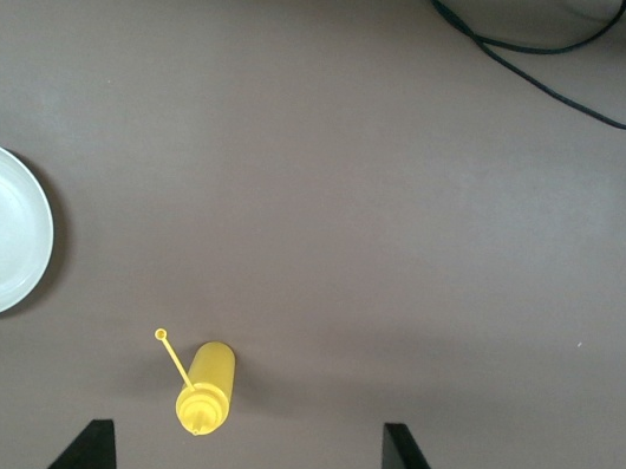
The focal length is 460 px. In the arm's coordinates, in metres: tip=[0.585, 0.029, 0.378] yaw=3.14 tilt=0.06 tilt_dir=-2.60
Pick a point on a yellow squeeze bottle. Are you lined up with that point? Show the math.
Yellow squeeze bottle: at (202, 406)
Spot straight below the gripper: (253, 290)
Offset right in the picture: about -0.046 m
Offset up in the picture: about -0.082 m
Picture right, in the arm's axes = (cos(yaw), sin(yaw)) = (cos(3.14), sin(3.14)) = (-1.000, 0.002)
Picture up, in the arm's axes = (-sin(yaw), cos(yaw)) = (-0.002, -1.000)
Move = offset right * picture right + offset up * picture up = -0.046 * (-1.000, 0.002) + (-0.082) * (-0.002, -1.000) = (0.046, 0.082) m
Target = tip + move = (0.585, 0.029) + (0.046, 0.082) = (0.631, 0.111) m
Distance to move = sqrt(0.046^2 + 0.082^2) = 0.094 m
Lined up (within 0.02 m)? 0.094 >= 0.02, so no
